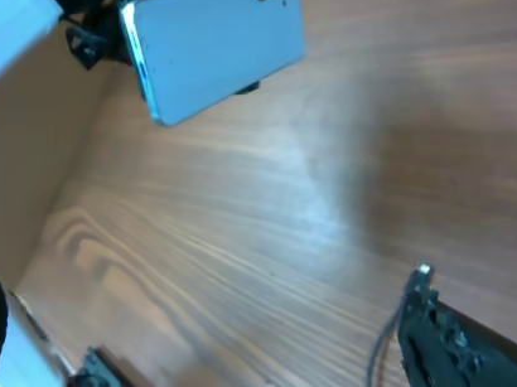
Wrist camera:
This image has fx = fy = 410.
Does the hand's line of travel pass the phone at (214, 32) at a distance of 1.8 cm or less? No
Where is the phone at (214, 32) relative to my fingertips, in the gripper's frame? Right 0.5 cm; up 3.8 cm; forward 18.8 cm
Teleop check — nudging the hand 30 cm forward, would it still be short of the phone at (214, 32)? No
